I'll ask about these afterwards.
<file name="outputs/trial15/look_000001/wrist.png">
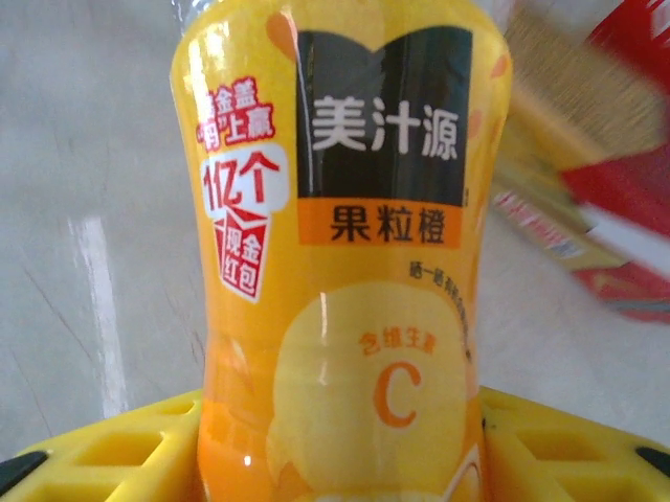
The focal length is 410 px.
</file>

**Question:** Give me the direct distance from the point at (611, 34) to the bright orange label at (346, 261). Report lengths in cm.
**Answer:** About 20.8 cm, straight-line.

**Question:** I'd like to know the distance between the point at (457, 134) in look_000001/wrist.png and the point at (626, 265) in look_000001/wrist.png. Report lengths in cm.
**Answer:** Around 12.8 cm.

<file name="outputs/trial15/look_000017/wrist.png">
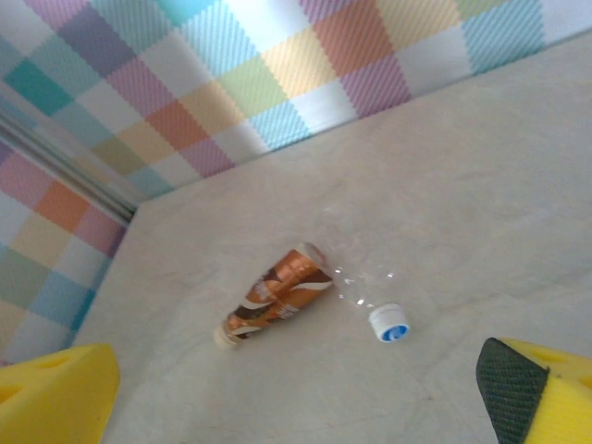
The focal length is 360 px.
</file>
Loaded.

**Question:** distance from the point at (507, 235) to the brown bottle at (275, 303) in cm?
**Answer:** ~24.8 cm

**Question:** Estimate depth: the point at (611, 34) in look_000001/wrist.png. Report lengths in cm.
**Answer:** About 18.6 cm from the camera.

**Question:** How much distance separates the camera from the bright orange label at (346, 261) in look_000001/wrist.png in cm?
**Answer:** Somewhere near 5.5 cm.

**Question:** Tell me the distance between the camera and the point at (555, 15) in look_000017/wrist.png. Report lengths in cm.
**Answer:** 44.9 cm or so.

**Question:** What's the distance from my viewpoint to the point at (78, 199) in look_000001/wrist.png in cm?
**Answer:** About 17.9 cm.

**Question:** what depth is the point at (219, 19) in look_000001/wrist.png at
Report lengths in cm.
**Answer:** Close to 5.8 cm.

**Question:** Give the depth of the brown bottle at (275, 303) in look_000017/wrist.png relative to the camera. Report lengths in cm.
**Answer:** I'd estimate 40.3 cm.

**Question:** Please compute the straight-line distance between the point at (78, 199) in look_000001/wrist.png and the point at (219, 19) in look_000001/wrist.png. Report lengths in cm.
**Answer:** Estimated: 15.4 cm.

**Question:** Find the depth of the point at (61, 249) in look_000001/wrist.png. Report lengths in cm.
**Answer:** Around 17.3 cm.

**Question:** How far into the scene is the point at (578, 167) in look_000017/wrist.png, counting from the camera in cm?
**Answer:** Maybe 35.7 cm.

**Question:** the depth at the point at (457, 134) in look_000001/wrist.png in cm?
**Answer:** 5.8 cm.

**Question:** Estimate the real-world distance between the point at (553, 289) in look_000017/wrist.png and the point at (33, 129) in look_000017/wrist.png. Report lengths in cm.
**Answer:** Approximately 88.0 cm.

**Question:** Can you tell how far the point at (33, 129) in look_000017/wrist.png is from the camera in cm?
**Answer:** 71.8 cm.

